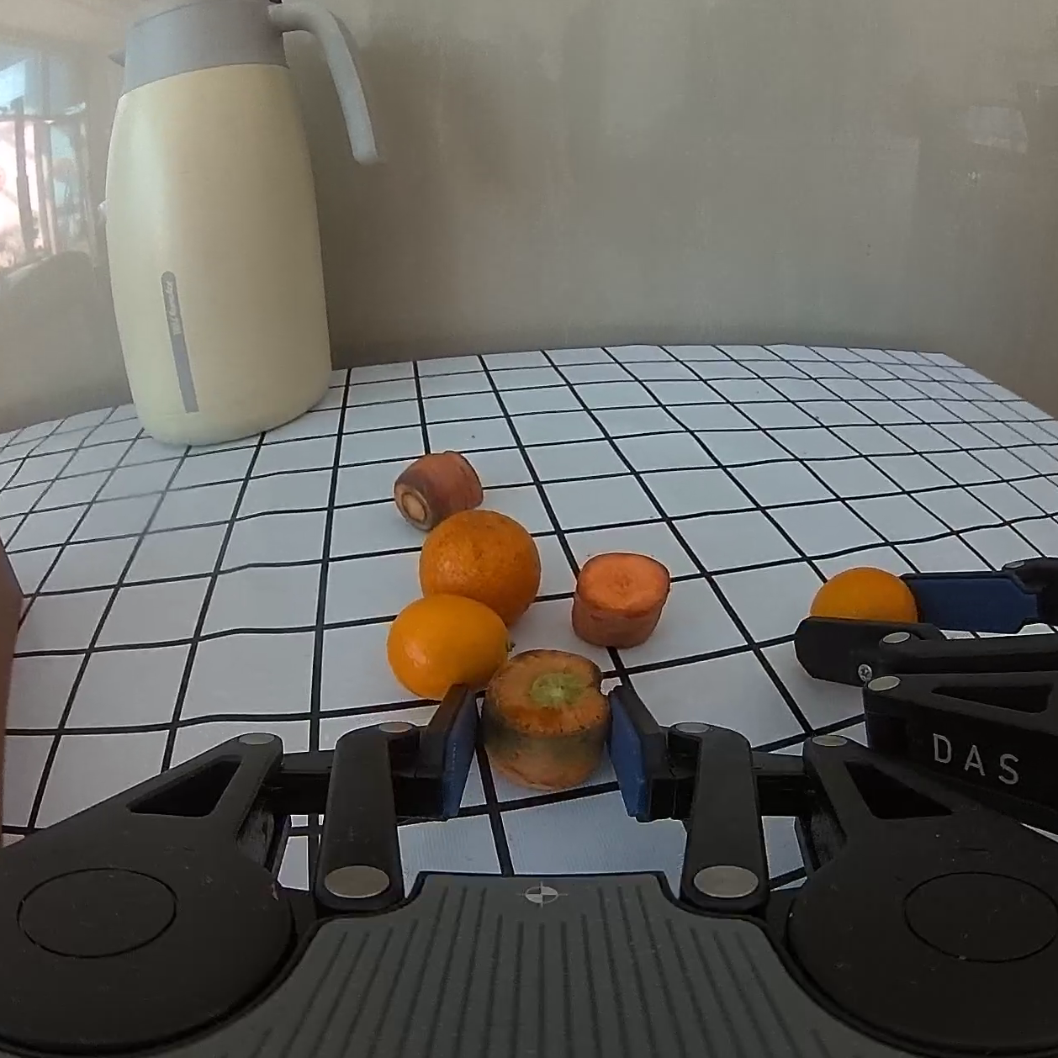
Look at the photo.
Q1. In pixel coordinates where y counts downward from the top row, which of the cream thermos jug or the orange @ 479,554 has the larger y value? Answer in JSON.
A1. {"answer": "the orange"}

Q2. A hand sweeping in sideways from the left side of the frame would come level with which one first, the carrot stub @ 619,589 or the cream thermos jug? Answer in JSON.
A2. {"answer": "the cream thermos jug"}

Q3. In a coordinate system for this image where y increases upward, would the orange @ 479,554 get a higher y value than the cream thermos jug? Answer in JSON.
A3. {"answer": "no"}

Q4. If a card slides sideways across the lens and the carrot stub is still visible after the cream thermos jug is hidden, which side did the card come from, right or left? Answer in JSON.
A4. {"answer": "left"}

